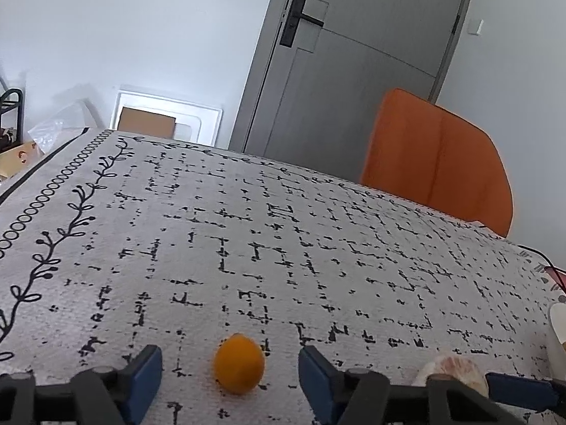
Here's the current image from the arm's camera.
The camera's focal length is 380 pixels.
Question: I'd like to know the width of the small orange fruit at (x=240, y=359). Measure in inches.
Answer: 1.0in

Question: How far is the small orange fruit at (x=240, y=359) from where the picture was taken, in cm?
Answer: 16.4cm

